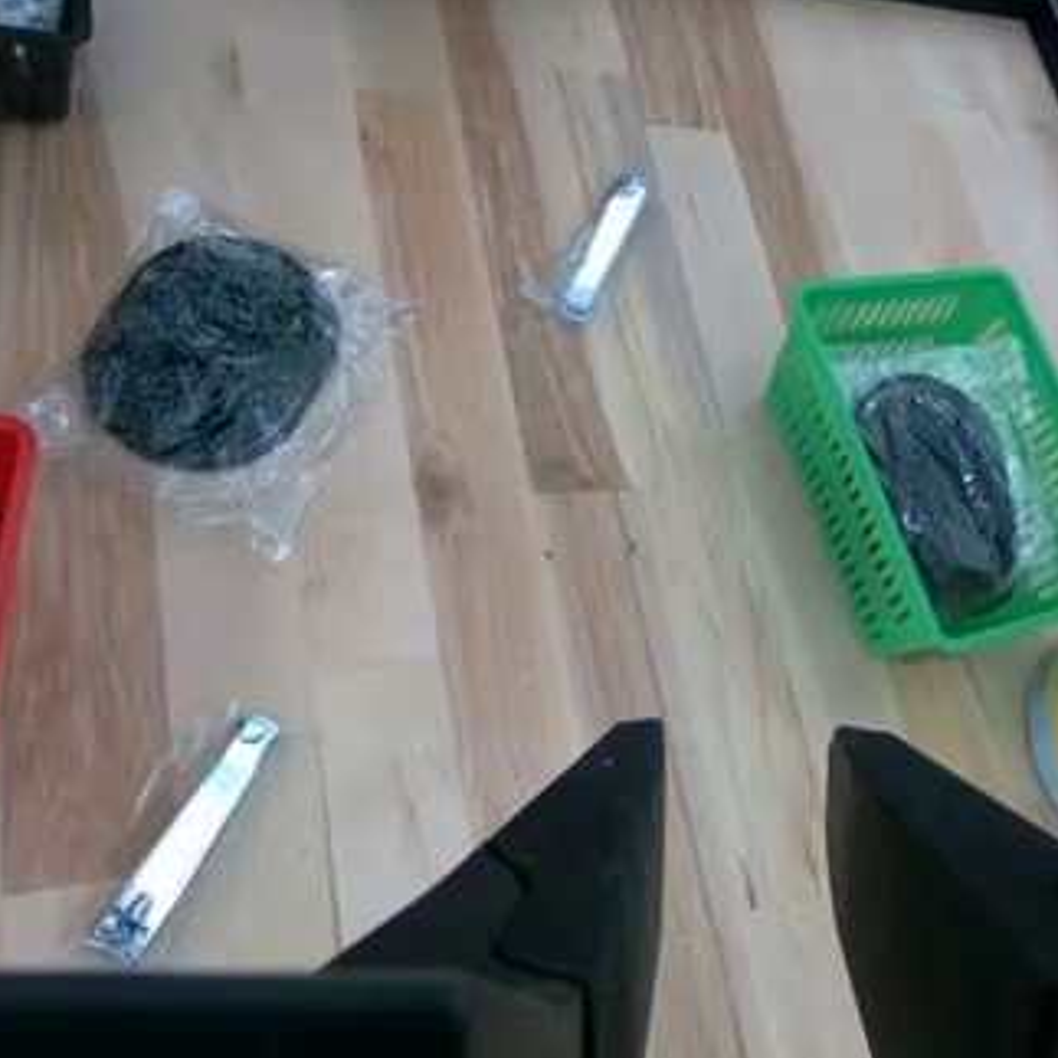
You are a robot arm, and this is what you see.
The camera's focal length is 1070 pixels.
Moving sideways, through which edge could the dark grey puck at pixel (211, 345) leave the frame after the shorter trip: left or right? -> left
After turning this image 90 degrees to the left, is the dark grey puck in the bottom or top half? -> bottom
